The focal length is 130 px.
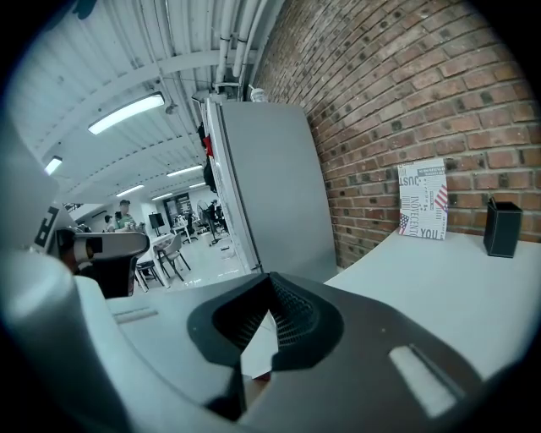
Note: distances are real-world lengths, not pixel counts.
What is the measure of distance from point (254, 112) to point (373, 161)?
2.047ft

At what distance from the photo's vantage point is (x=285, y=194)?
2.067 feet

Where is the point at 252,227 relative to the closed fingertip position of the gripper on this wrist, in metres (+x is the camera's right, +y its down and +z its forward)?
(-0.071, 0.020, 0.464)

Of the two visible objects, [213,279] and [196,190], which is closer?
[213,279]

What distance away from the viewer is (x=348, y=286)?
26.0 centimetres

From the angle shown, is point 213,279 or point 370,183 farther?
point 213,279

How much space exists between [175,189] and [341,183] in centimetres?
490.0

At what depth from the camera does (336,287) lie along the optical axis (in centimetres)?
27.2

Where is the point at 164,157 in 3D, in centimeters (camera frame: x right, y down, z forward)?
(-322.5, -166.0, 308.7)

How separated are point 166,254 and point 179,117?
103.60 inches

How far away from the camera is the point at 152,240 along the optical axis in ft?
5.43

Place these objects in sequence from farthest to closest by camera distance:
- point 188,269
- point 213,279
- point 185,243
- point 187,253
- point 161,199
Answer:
1. point 185,243
2. point 161,199
3. point 187,253
4. point 188,269
5. point 213,279

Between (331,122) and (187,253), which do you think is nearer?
(331,122)

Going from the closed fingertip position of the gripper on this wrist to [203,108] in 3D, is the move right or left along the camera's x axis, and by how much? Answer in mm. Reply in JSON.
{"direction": "left", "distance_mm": 627}

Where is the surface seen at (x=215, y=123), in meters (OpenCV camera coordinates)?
(-0.244, -0.400, 0.488)

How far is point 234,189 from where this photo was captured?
0.54 m

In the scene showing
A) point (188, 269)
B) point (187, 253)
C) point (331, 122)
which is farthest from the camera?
point (187, 253)

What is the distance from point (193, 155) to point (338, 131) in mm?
4413

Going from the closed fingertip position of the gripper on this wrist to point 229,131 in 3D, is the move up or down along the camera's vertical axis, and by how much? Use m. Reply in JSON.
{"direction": "up", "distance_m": 0.426}

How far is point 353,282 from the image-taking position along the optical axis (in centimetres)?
26.3

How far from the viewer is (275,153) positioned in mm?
607

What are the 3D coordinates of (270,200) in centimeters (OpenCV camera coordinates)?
(0.6, -5.2, 60.2)

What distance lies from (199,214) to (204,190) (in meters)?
0.96

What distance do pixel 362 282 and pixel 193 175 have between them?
16.171 feet

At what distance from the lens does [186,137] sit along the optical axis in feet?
8.67

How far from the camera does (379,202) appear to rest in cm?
49.5

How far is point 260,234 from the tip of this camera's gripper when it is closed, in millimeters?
484
